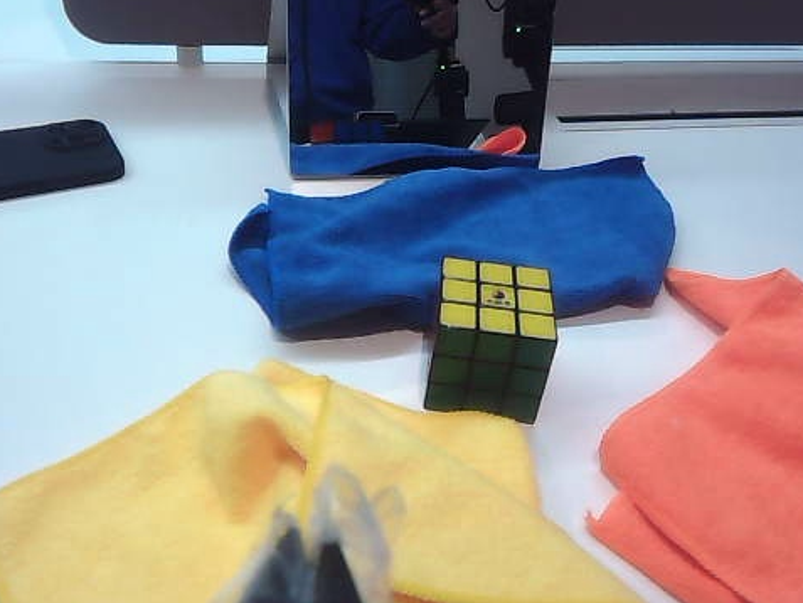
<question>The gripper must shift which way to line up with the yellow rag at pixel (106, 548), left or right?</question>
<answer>left</answer>
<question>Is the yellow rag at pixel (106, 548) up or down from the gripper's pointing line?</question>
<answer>down</answer>
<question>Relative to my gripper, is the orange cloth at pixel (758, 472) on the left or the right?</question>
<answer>right</answer>
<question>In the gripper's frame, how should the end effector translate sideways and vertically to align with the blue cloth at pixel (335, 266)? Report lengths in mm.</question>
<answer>19 mm left, then 132 mm down</answer>
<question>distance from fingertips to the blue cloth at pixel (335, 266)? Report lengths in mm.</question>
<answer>332 mm</answer>
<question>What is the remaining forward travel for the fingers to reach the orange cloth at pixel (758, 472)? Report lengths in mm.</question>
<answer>204 mm</answer>
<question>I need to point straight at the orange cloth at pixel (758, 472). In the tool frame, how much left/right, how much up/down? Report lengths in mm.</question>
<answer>184 mm right, then 184 mm down</answer>
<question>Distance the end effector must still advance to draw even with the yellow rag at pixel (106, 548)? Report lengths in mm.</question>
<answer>145 mm</answer>
